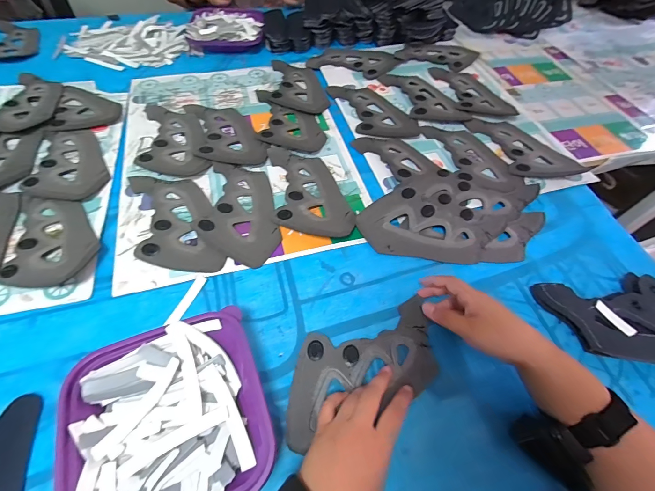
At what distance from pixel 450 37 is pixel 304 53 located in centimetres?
41.9

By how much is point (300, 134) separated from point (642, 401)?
632 mm

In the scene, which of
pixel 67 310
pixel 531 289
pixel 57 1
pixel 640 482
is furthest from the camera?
pixel 57 1

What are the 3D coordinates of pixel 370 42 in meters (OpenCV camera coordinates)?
(0.116, -0.556, 0.869)

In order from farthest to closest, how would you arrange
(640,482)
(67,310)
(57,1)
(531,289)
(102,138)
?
(57,1), (102,138), (531,289), (67,310), (640,482)

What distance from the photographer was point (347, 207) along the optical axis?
0.516m

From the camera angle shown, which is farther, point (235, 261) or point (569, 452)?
point (235, 261)

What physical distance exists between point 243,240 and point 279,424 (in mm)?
246

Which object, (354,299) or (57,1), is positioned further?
(57,1)

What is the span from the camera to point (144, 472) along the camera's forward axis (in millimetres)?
295

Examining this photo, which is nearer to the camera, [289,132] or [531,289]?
[531,289]

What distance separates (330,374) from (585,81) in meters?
1.000

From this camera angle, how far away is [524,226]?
0.512 metres

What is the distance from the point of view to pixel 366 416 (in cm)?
30.3

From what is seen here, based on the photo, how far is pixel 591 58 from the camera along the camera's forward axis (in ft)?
2.985

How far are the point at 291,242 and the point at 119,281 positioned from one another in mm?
235

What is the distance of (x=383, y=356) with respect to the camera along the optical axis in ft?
1.270

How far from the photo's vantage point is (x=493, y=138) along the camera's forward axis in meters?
0.645

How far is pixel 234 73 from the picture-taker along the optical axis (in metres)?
0.737

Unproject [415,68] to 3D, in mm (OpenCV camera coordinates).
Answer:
(219, -439, 787)

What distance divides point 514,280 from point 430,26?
687mm

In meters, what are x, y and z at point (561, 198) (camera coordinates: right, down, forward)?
(0.417, -0.084, 0.572)

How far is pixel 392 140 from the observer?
2.037ft
